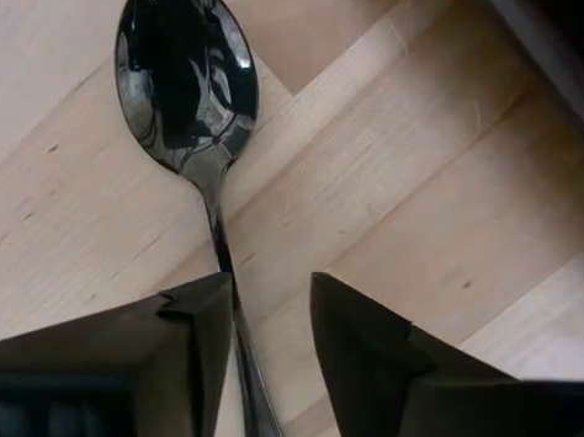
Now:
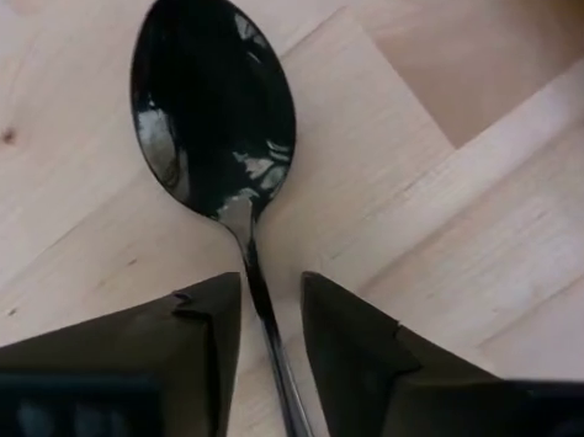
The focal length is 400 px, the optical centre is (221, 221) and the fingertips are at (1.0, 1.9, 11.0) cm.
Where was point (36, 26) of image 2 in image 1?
out of view
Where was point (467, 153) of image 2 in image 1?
[303, 98]
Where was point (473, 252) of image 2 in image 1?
[318, 184]
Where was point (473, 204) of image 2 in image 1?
[313, 142]
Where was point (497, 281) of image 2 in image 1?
[339, 207]
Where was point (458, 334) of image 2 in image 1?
[313, 256]
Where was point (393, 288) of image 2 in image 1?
[255, 219]
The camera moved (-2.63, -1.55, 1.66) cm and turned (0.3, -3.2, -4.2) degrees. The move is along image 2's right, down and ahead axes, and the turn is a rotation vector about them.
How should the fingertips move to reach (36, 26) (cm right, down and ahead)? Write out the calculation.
Same point in image 1: out of view, so can't triangulate
Depth by eye ≈ 9.5 cm
Right of the camera = (x - centre x) × depth / focal length = (36 - 221) × 9.5 / 400 = -4.4 cm
Down from the camera = (y - centre y) × depth / focal length = (26 - 221) × 9.5 / 400 = -4.6 cm
From the fingertips = (right, down, depth) - fingertips = (-4.4, -4.6, 9.5) - (1.0, 1.9, 11.0) = (-5.4, -6.5, -1.5) cm
Between the fingers? no
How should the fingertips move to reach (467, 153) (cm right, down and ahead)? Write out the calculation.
Same point in image 1: (303, 98)
Lens distortion: small
Without the rotation = (303, 98) rotated by (-0.3, 3.2, 4.2) degrees = (335, 106)
Shift in x = 335 - 467 = -132 px
Pixels from centre = 335 - 221 = 114 px
Depth = (focal length × move right - pixels from centre × move ahead) / shift = (400 × (-2.63) - 114 × 1.66) / (-132) = (-1052 - 189.24) / (-132) = -1241.24 / (-132) = 9.4 cm
Right of the camera = (x - centre x) × depth / focal length = (467 - 221) × 9.4 / 400 = 5.8 cm
Down from the camera = (y - centre y) × depth / focal length = (153 - 221) × 9.4 / 400 = -1.6 cm
From the fingertips = (right, down, depth) - fingertips = (5.8, -1.6, 9.4) - (1.0, 1.9, 11.0) = (4.8, -3.5, -1.6) cm
Between the fingers? no
